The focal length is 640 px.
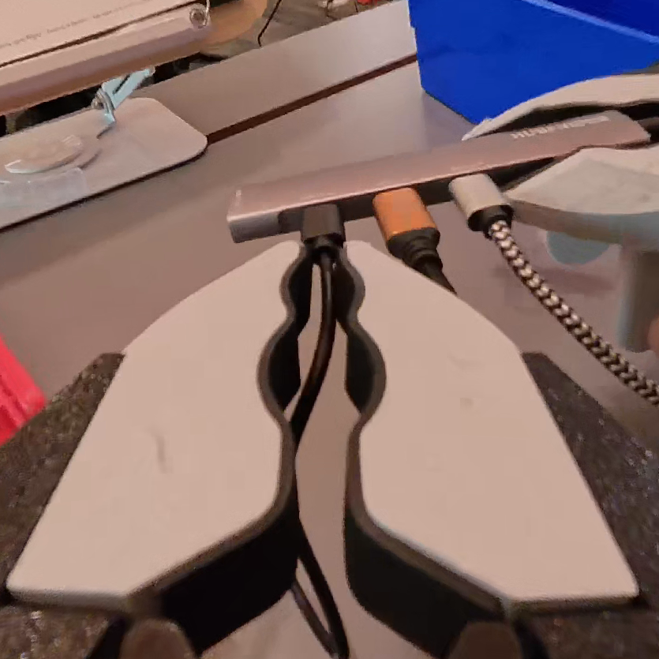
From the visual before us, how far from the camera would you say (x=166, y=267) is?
370mm

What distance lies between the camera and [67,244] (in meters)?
0.41

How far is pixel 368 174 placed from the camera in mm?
159

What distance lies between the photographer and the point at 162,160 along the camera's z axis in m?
0.47

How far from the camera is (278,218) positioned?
156mm

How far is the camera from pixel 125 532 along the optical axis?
0.07 metres

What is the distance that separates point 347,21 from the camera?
27.54 inches

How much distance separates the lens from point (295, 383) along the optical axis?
107mm
